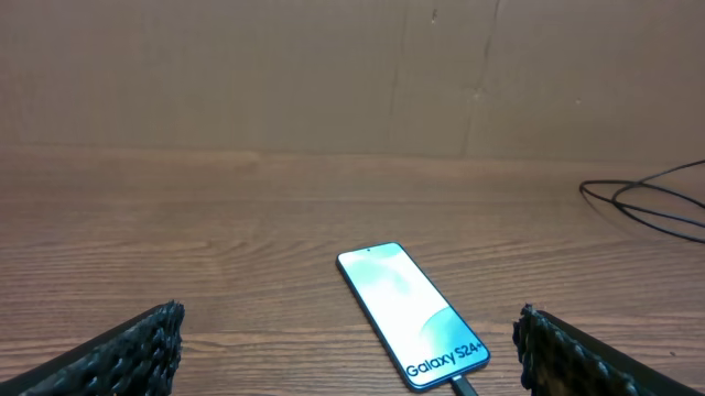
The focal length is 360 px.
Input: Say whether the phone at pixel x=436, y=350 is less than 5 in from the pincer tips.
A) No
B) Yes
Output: A) No
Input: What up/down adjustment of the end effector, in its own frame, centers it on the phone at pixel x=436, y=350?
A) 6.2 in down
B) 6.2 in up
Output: A) 6.2 in down
